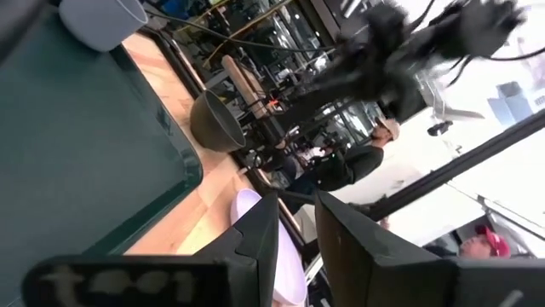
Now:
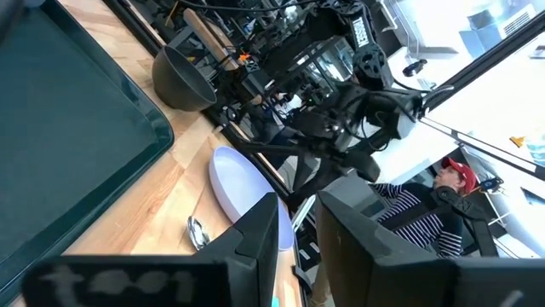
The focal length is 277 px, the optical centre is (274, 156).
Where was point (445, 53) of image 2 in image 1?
[472, 117]
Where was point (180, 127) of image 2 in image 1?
[208, 166]
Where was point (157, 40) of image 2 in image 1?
[198, 83]
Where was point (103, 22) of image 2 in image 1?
[155, 65]
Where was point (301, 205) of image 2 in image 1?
[315, 258]
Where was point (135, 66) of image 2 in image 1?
[176, 104]
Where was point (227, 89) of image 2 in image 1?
[255, 133]
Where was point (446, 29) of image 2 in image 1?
[475, 95]
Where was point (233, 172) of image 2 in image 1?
hidden
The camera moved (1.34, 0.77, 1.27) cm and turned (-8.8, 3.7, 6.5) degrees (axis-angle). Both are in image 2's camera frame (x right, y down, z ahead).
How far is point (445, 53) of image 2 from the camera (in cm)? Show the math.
In image 1: (472, 117)
Lens distortion: small
Corrected for the turn = (472, 117) rotated by (8.8, -3.7, -6.5) degrees = (445, 54)
Disparity in y = 54 - 53 = 1 px, too small to triangulate
Depth by eye ≈ 384.0 cm
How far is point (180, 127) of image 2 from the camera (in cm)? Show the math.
In image 1: (208, 166)
Lens distortion: small
Corrected for the turn = (208, 166) rotated by (8.8, -3.7, -6.5) degrees = (188, 132)
Disparity in x = 188 - 180 = 8 px, too small to triangulate
Depth by eye ≈ 56.4 cm
